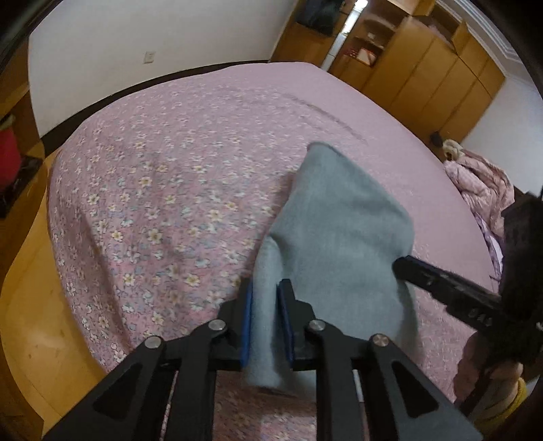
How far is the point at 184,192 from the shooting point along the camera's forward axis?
172 millimetres

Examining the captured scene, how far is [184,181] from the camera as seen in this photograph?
0.18 metres

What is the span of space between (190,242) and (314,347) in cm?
11.3

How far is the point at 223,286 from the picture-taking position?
0.14 metres

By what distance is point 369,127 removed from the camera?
1.582 ft

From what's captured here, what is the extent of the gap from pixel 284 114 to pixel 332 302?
31.8 cm

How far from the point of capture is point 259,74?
42.6cm

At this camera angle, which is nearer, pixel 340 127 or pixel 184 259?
pixel 184 259

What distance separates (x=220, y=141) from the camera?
0.746ft

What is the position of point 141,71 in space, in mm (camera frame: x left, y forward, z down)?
(744, 820, -975)

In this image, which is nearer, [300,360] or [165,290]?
[300,360]

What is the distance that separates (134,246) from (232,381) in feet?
0.40

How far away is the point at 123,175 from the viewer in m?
0.16

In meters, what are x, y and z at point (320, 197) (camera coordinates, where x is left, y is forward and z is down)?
(-0.049, 0.174, -0.029)

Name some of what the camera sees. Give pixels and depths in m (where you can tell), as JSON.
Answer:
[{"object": "pants", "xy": [339, 217], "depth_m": 0.174}, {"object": "wall", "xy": [152, 30]}, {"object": "wardrobe", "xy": [424, 68]}, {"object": "bed", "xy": [169, 152], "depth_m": 0.190}]

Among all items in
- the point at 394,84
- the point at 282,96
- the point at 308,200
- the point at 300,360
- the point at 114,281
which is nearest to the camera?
the point at 300,360

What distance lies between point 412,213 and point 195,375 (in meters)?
0.40

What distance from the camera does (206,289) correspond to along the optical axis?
0.13m
